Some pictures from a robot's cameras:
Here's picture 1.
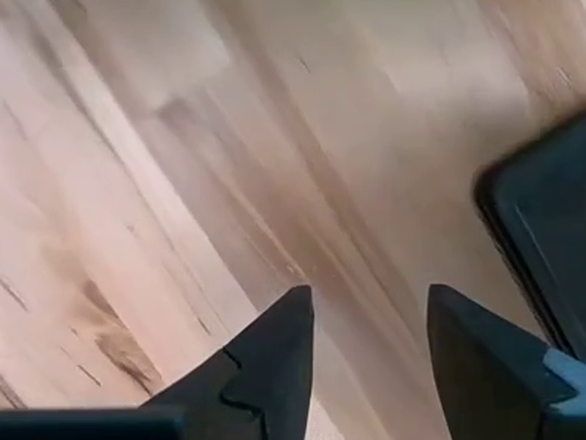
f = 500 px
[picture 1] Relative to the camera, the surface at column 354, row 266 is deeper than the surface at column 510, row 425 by 4.8 inches.
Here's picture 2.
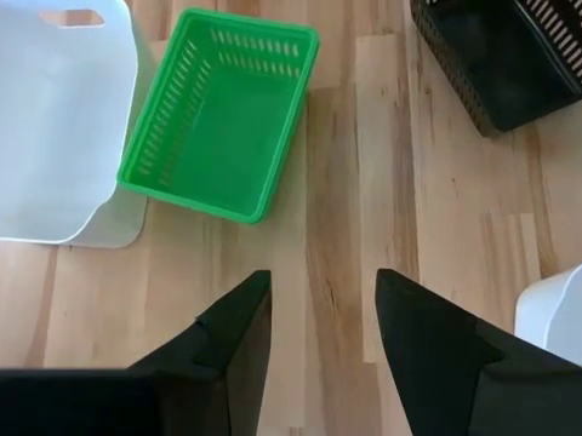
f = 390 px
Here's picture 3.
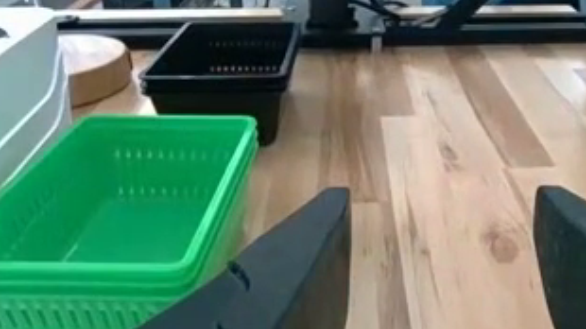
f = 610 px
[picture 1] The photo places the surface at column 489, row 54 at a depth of 7.2 inches.
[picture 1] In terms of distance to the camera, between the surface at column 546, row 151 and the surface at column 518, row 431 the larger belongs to the surface at column 546, row 151.
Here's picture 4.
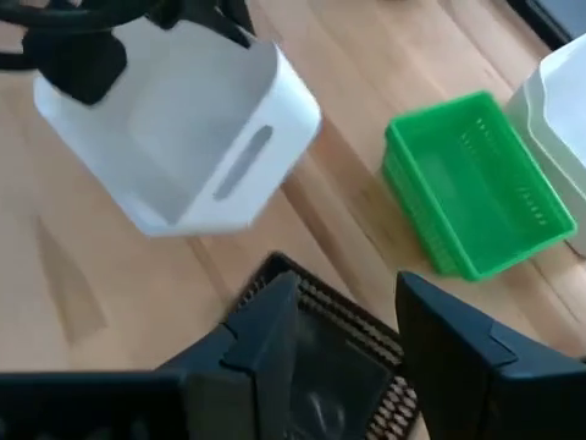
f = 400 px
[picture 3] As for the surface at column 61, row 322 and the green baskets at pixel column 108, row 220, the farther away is the green baskets at pixel column 108, row 220.
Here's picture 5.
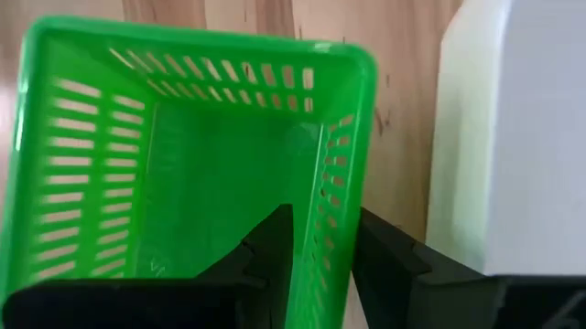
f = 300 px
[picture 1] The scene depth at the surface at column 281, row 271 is 7.5 inches.
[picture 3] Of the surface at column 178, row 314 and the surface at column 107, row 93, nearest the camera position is the surface at column 178, row 314.
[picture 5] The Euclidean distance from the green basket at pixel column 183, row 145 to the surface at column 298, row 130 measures 2.4 inches.
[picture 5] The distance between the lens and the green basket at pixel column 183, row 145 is 6.0 inches.
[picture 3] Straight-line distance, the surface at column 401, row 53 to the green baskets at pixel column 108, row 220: 16.8 inches.
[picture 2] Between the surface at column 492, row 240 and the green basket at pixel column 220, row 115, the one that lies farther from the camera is the green basket at pixel column 220, row 115.
